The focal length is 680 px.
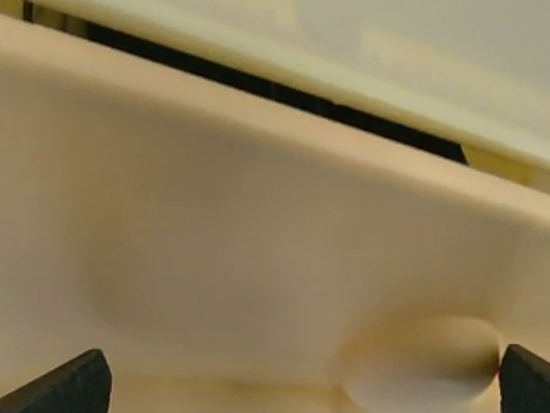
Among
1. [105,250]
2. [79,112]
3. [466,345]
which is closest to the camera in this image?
[79,112]

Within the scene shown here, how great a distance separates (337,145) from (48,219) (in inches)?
1.93

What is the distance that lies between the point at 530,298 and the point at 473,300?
0.01m

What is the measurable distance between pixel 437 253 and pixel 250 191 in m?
0.04

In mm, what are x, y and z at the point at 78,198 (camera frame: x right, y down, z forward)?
(-31, -1, 107)

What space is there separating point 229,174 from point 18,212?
3.6 centimetres

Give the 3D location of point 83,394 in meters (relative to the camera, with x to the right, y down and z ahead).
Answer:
(-0.037, 0.037, 0.130)

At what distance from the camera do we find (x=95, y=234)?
115mm

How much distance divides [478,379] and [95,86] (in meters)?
0.11

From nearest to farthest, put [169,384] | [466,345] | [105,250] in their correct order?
[105,250]
[466,345]
[169,384]

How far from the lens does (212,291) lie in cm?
13.0

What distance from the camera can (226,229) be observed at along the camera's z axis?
0.371ft

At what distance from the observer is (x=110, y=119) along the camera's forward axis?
92 mm

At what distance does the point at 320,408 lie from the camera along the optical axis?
0.17 m

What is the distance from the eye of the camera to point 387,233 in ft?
0.37

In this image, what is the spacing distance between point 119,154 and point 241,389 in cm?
9.0

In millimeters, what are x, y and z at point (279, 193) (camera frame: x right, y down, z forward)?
(1, -2, 104)

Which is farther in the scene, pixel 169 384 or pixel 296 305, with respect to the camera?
pixel 169 384

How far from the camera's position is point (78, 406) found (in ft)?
0.42

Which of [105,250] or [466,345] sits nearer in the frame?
[105,250]

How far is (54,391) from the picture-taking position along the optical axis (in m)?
0.12

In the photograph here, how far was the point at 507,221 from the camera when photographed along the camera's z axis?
0.11m
